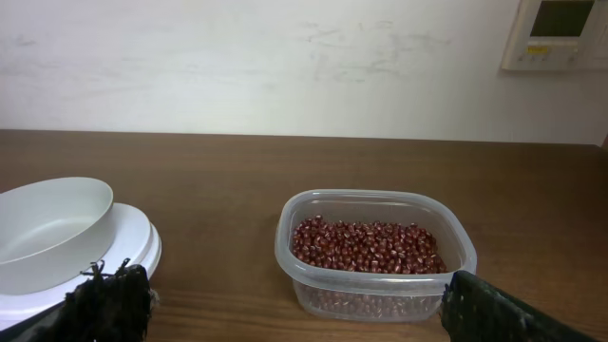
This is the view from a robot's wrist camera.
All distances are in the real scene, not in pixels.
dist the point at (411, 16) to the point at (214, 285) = 50.0 cm.
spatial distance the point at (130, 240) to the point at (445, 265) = 29.2 cm.
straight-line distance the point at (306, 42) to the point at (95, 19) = 37.2 cm.
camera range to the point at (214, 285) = 30.1 cm.
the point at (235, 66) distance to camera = 56.3 cm.
